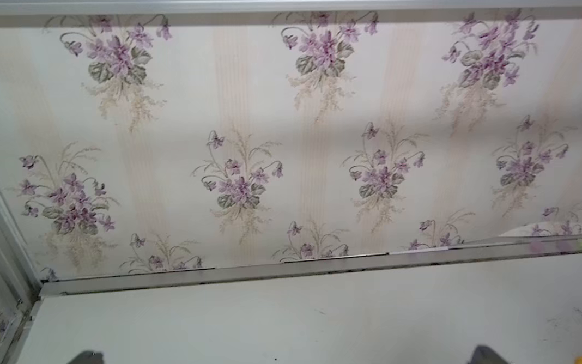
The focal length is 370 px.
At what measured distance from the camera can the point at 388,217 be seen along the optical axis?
58.9 cm

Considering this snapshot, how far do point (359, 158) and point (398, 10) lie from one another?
0.623 ft

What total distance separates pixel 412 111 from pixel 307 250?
0.259 metres

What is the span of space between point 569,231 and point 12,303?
2.947 feet

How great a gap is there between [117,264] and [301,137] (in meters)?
0.326

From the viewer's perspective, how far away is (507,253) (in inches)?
24.50

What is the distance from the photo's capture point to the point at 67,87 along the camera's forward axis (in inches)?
14.97

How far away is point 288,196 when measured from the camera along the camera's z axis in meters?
0.537

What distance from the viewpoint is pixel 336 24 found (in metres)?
0.409

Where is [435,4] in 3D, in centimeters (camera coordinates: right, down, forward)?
(14.3, -16.6, 35.6)

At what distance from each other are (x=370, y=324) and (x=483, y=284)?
19.2cm

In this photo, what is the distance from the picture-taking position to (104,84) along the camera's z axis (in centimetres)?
38.6

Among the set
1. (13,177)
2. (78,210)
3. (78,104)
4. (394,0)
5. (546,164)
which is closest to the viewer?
(394,0)

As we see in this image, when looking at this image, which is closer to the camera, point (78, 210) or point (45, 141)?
point (45, 141)

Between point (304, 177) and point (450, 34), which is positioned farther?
point (304, 177)

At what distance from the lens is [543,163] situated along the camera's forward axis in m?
0.579

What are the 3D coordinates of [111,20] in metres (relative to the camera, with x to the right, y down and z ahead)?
(-0.177, -0.150, 0.351)

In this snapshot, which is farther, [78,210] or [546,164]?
[546,164]

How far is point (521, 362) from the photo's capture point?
0.478 meters

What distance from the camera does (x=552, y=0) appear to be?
370 millimetres

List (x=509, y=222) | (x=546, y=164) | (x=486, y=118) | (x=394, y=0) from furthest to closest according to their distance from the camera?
(x=509, y=222) > (x=546, y=164) > (x=486, y=118) > (x=394, y=0)

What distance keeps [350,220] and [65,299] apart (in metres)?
0.423

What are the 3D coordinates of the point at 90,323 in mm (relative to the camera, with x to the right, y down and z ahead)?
(-266, 173, 493)
